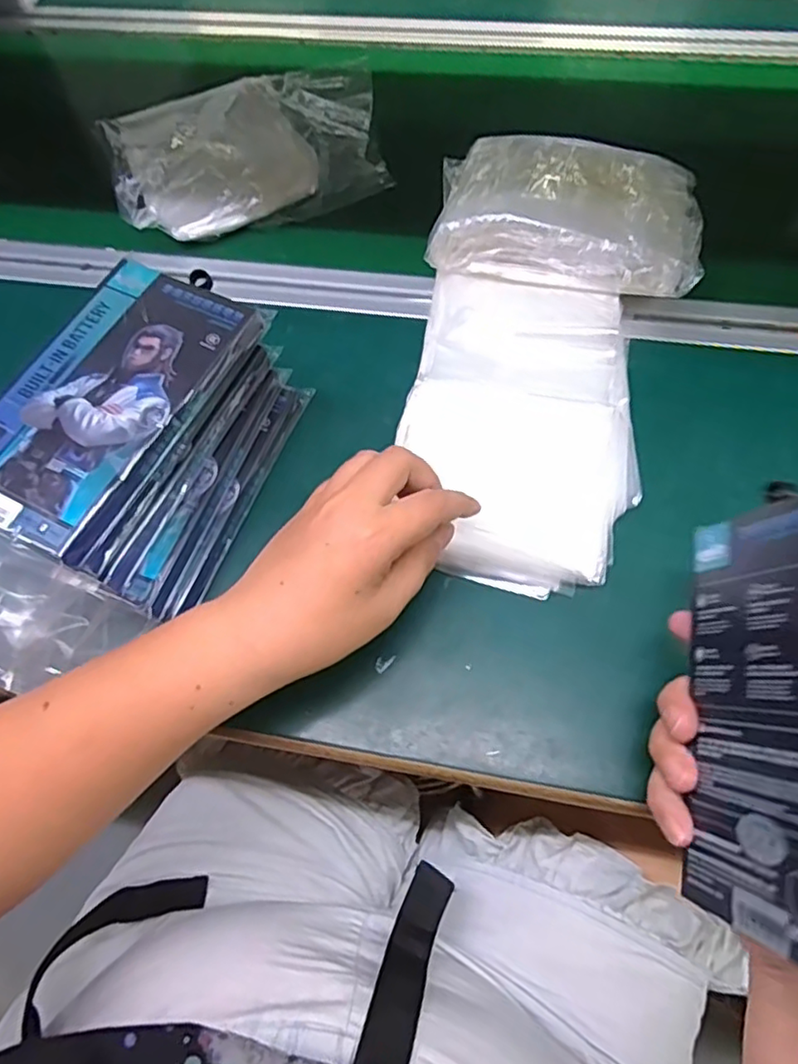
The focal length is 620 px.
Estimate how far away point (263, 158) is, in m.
0.473
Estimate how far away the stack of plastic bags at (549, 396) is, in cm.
40.2
